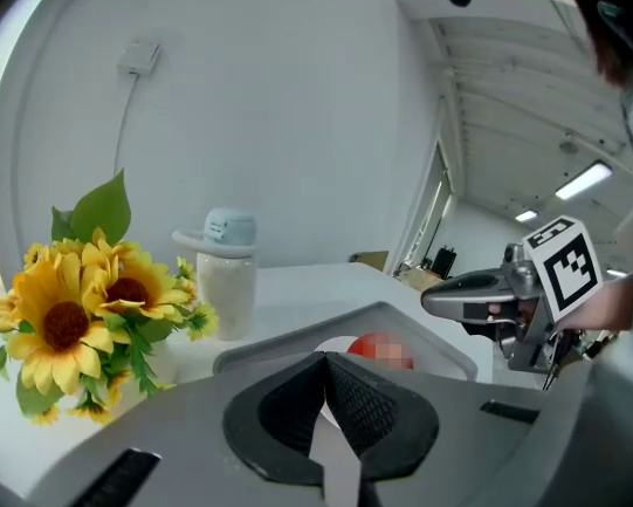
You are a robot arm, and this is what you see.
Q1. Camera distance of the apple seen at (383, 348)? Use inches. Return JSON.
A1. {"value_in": 6.4}

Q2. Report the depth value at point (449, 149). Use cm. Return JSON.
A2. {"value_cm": 212.5}

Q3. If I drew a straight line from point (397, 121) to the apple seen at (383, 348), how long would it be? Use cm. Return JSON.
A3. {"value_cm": 125.1}

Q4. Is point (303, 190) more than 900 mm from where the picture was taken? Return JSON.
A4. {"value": false}

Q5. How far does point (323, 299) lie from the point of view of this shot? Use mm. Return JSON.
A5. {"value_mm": 415}

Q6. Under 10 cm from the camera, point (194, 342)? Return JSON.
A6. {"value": false}

